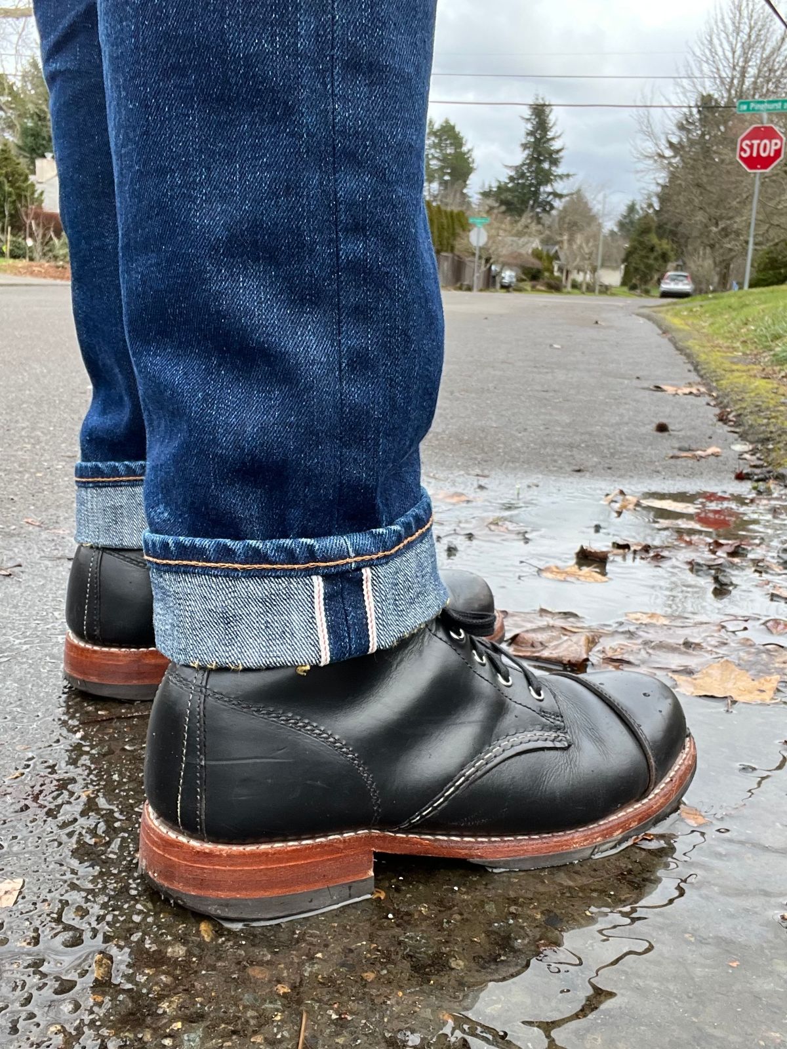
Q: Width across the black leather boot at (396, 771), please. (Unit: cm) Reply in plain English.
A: The black leather boot at (396, 771): about 11.1 cm.
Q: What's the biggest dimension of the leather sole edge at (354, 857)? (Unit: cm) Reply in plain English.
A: It measures roughly 29.3 cm.
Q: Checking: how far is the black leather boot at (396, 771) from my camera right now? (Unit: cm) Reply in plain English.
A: I'd estimate 78.5 cm.
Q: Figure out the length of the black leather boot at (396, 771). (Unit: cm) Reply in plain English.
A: I make the black leather boot at (396, 771) about 30.6 cm.
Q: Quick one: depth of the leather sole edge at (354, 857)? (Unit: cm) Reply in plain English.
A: Roughly 78.5 cm from the viewpoint.
